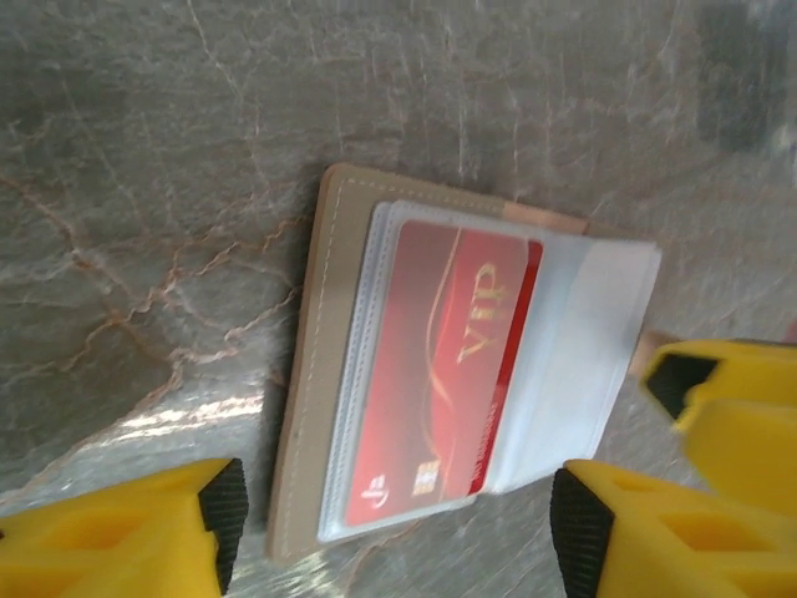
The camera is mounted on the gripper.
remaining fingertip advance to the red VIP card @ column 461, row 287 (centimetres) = 5.4
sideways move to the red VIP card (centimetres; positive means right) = 1.7
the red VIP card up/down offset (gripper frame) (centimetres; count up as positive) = 1.7
